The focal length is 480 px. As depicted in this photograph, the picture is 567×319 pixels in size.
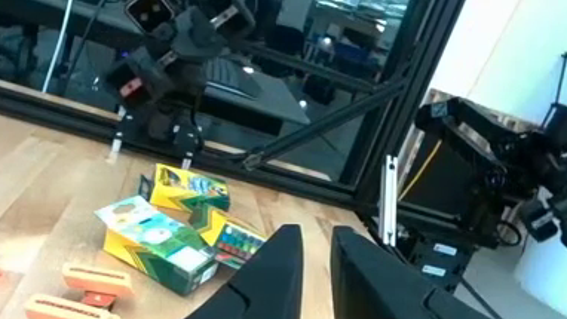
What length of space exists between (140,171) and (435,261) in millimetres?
554

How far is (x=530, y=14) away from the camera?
274.4 centimetres

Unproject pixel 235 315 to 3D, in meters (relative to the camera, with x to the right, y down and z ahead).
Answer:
(-0.007, 0.021, 0.064)

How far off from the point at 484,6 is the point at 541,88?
1.897 feet

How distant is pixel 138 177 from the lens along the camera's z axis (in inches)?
25.86

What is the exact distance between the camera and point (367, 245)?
0.308 ft

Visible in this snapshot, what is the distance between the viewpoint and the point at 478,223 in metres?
0.920

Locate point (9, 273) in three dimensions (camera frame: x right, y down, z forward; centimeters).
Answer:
(-22.1, 9.2, 37.7)

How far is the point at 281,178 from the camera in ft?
2.684

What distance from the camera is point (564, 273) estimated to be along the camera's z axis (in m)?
3.427

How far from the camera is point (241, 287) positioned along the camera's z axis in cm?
7.3

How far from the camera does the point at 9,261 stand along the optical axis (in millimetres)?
391

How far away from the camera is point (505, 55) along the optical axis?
2.845 m

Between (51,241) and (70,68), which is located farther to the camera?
(70,68)

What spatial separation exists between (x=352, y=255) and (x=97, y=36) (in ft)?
3.539

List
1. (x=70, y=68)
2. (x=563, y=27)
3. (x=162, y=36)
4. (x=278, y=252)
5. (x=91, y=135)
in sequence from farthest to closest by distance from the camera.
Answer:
(x=563, y=27) → (x=70, y=68) → (x=91, y=135) → (x=162, y=36) → (x=278, y=252)

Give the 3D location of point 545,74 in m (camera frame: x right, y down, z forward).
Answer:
(1.508, -0.489, 2.806)

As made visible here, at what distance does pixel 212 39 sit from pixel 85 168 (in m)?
0.242

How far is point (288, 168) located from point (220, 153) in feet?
0.443

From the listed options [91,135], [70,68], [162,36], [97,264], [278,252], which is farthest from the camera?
[70,68]

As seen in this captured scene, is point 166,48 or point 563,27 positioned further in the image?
point 563,27

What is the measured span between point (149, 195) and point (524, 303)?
11.161ft
